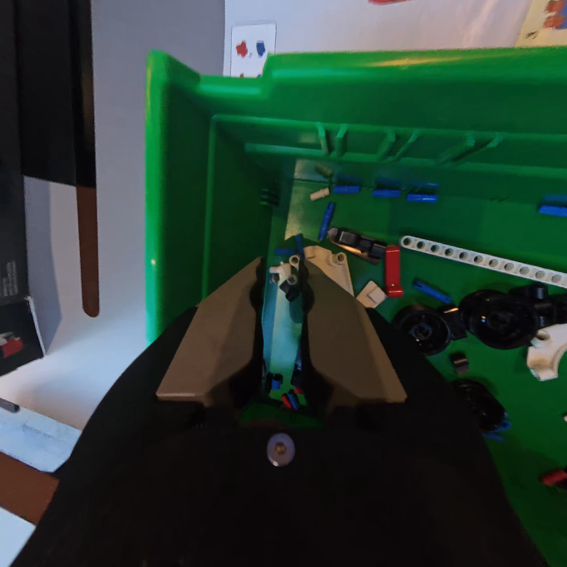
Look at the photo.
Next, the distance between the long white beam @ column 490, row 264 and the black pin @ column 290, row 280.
I get 12.3cm.
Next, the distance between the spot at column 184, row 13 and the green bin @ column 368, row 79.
I get 17.5cm.
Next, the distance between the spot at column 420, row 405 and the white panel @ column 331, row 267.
I get 10.6cm.
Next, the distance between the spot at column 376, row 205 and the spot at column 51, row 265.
I get 29.0cm.
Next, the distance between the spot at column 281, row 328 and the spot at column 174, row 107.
I get 14.9cm.
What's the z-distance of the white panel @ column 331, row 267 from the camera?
Somewhere near 15.9cm.
